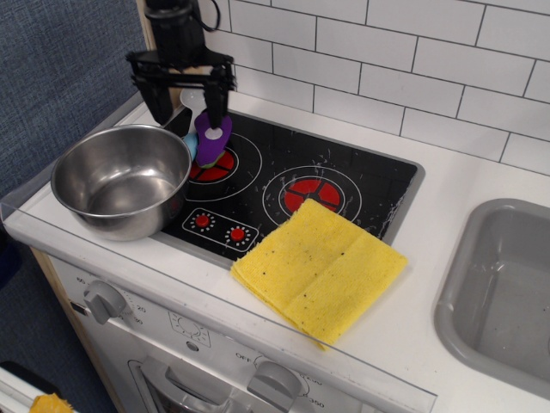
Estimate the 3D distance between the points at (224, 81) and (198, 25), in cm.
5.6
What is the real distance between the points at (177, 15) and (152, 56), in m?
0.062
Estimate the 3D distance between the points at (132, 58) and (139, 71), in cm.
1.6
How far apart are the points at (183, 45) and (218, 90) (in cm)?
4.9
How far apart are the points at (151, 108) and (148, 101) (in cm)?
0.9
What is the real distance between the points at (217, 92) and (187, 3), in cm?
7.8
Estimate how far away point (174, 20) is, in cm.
42.9
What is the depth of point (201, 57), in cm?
46.8
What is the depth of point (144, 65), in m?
0.489
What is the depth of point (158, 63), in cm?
46.7
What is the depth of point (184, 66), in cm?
46.2
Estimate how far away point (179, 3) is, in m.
0.428
